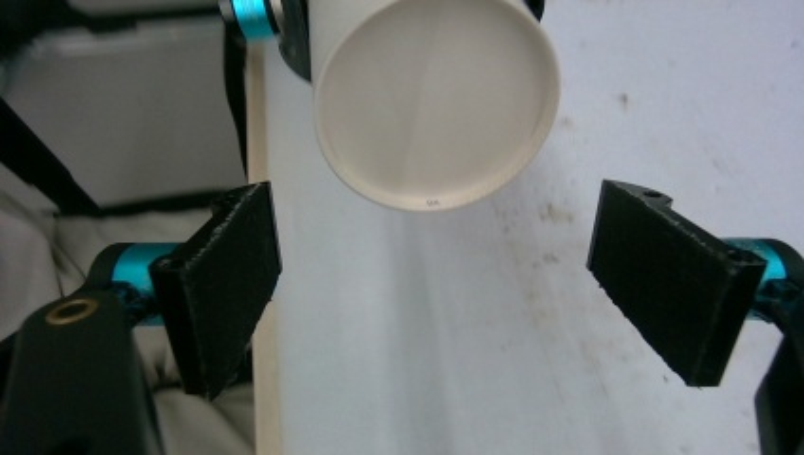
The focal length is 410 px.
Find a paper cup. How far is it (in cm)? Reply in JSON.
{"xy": [437, 69], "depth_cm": 11.0}
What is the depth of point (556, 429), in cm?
20.1
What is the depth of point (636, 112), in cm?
29.4
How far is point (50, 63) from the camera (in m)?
1.226
